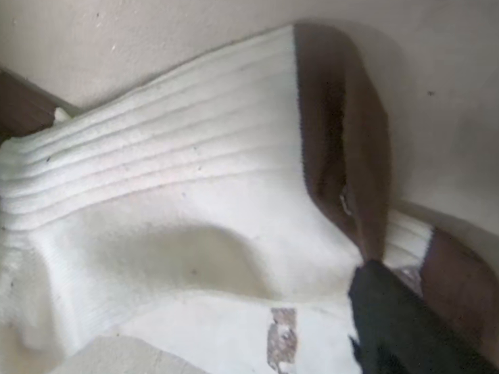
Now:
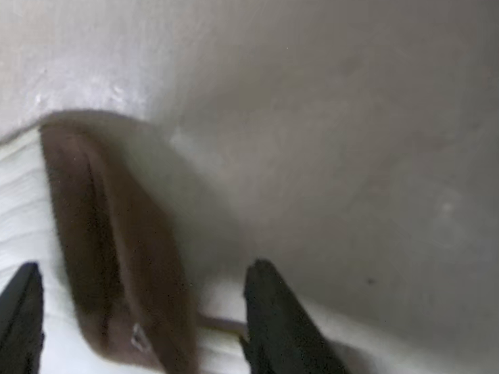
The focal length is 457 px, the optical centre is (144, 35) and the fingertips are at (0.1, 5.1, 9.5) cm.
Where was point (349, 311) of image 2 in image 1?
[414, 121]
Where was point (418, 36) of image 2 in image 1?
out of view
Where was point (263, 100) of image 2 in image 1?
out of view
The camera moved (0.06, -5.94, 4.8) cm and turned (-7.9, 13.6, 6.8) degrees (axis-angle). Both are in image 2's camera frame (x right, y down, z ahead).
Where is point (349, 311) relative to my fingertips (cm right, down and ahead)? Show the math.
Match in image 1: (414, 121)
Lens distortion: small
Corrected for the turn = (414, 121) rotated by (7.9, -13.6, -6.8) degrees = (285, 29)
Parallax in y = 29 − 311 = -282 px
Pixels from centre = 29 − 35 = -6 px
Depth = (focal length × move down − pixels from centre × move ahead) / parallax = (457 × (-5.94) − (-6) × 4.8) / (-282) = (-2714.58 − (-28.8)) / (-282) = -2685.78 / (-282) = 9.5 cm
Right of the camera ≈ 4.3 cm
Down from the camera ≈ 5.4 cm
From the fingertips = (right, down, depth) − fingertips = (4.3, 5.4, 9.5) − (0.1, 5.1, 9.5) = (4.2, 0.3, 0.0) cm
Would closing now pinch that exact spot? maybe
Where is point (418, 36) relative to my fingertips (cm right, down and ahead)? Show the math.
Match in image 1: out of view, so can't triangulate
Depth by eye ≈ 8.2 cm
Right of the camera = (x − centre x) × depth / focal length = (418 − 144) × 8.2 / 457 = 4.9 cm
Down from the camera = (y − centre y) × depth / focal length = (36 − 35) × 8.2 / 457 = 0.0 cm
From the fingertips = (right, down, depth) − fingertips = (4.9, 0.0, 8.2) − (0.1, 5.1, 9.5) = (4.8, -5.1, -1.3) cm
Would closing now pinch that exact spot? no
